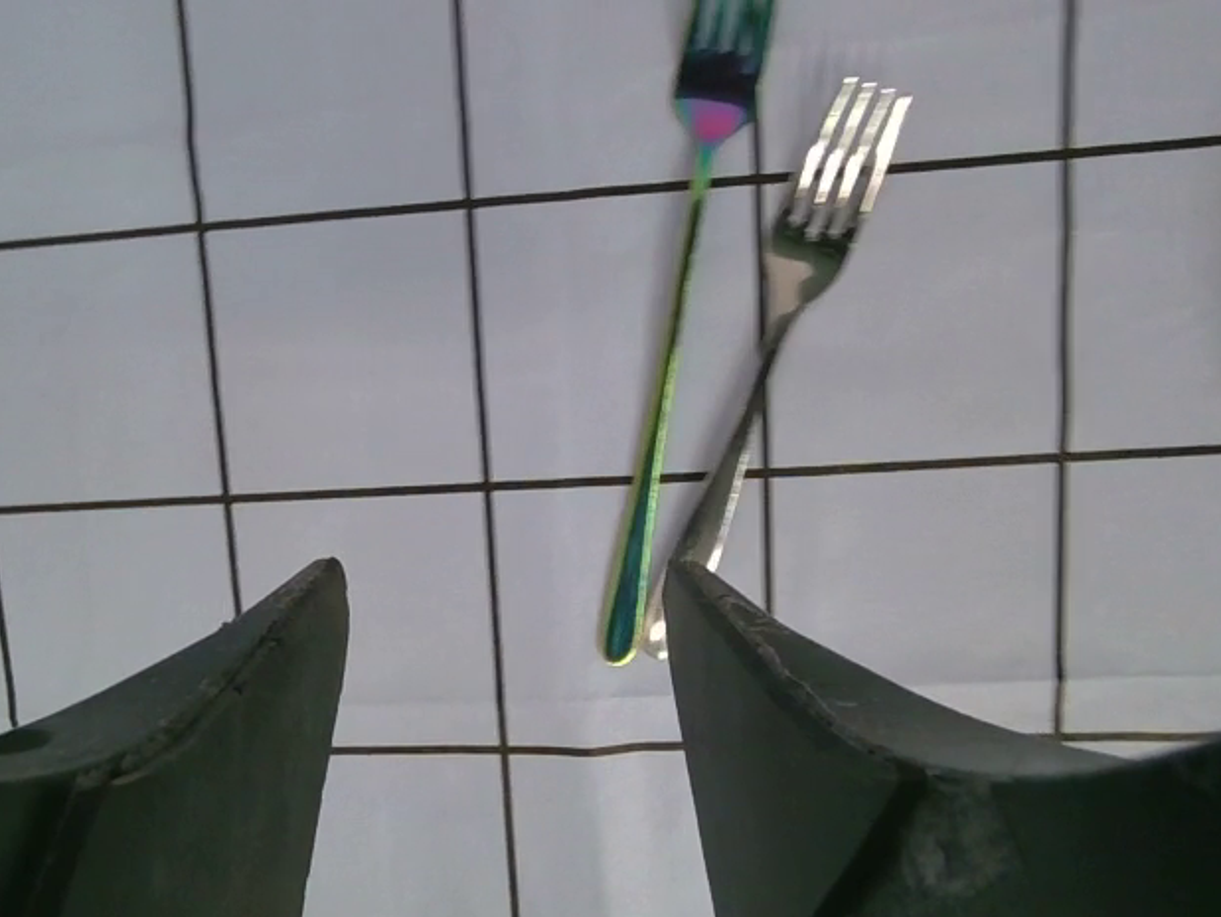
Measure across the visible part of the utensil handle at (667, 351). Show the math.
True size ≈ 15.1 cm
Endpoints: (615, 662), (701, 150)
Apparent size = √((701 − 615)² + (662 − 150)²) = 519 px
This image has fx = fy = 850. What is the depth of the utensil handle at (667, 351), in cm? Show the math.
Distance = focal length × true size ÷ apparent size = 850 × 15.1 ÷ 519 = 24.7 cm
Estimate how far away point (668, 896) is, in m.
0.266
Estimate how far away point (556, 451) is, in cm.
25.3
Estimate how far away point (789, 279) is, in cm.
24.0
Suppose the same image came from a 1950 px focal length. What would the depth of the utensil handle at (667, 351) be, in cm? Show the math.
Distance = focal length × true size ÷ apparent size = 1950 × 15.1 ÷ 519 = 56.7 cm
